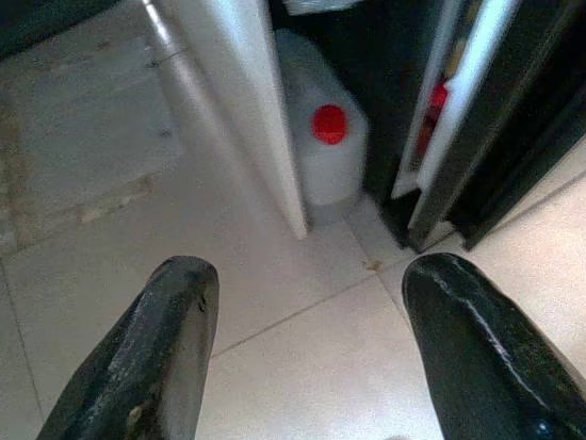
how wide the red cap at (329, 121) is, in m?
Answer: 0.041m
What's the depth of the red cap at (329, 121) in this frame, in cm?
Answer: 48.3cm
